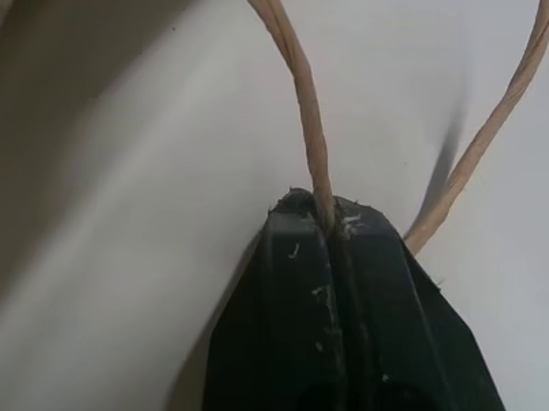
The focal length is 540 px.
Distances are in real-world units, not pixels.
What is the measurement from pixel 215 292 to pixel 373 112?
0.168 feet

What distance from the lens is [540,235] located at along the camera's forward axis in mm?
110

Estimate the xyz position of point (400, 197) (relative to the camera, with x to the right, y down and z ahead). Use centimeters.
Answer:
(2.5, -0.2, 10.6)

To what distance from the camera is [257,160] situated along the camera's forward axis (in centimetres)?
10.5

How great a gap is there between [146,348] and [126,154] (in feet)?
0.118

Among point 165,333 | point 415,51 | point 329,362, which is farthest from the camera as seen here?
point 415,51

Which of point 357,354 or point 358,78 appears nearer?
point 357,354

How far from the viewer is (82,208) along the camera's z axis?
96 millimetres

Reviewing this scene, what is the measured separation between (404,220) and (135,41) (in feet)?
0.216

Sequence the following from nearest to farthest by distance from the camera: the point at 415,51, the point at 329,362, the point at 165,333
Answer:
1. the point at 329,362
2. the point at 165,333
3. the point at 415,51

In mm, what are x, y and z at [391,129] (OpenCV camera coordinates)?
(25, -16, 113)

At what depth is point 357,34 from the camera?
0.406ft

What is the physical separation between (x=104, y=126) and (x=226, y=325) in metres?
0.052

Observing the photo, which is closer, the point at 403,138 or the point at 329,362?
the point at 329,362

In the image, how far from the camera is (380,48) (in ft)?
0.404

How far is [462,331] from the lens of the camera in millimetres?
70

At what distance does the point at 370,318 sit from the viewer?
64 millimetres

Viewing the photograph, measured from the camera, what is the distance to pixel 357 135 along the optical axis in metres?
0.110

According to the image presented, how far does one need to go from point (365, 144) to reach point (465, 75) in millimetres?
35

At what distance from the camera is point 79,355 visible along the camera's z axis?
3.41 inches

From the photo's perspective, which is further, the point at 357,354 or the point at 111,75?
the point at 111,75

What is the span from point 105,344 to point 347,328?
43 mm

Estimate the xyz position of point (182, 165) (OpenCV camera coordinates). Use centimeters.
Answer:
(-1.8, -0.8, 10.2)
